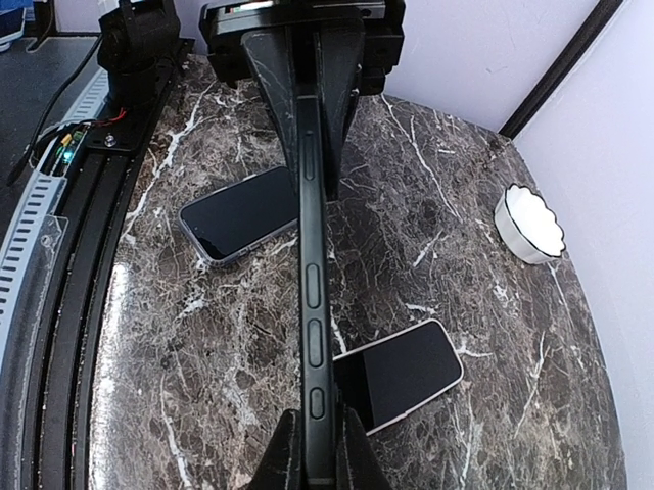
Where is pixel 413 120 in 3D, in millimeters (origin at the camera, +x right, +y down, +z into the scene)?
(170, -221, 578)

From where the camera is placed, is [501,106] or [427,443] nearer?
[427,443]

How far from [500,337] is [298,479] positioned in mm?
401

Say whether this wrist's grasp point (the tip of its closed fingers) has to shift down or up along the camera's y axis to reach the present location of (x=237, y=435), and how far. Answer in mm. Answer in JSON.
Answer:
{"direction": "down", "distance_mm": 100}

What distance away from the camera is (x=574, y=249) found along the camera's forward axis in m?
0.556

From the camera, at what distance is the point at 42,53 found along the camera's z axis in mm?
397

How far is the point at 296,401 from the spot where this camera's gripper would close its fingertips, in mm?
201

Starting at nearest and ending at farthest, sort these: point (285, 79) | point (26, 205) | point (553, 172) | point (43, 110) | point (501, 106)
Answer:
point (285, 79) < point (26, 205) < point (43, 110) < point (553, 172) < point (501, 106)

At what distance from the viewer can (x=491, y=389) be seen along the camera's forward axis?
339mm

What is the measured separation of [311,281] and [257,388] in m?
0.223

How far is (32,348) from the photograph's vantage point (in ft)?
0.717

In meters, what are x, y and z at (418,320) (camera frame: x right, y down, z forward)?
(0.109, 0.080, 0.360)

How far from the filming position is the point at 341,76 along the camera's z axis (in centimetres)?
13.2

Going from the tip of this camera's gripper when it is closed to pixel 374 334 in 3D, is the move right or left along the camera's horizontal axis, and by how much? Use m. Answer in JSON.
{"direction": "right", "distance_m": 0.056}

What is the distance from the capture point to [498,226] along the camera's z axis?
1.589ft

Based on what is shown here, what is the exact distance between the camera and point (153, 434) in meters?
0.225

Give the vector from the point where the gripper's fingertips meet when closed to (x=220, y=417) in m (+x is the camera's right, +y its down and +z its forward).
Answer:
(-0.078, 0.085, 0.157)

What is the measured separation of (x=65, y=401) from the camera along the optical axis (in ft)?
0.692

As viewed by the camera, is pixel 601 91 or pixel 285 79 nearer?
pixel 285 79

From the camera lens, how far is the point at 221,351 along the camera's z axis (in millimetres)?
280

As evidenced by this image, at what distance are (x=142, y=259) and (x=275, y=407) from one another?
17.9 cm

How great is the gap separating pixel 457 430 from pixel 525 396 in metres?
0.120

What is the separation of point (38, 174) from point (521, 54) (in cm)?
84.7

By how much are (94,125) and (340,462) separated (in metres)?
0.440

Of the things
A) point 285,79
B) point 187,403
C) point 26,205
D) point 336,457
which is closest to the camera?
point 336,457

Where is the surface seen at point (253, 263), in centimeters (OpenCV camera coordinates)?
(-6.1, 1.7, 33.4)

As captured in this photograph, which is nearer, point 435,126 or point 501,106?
point 435,126
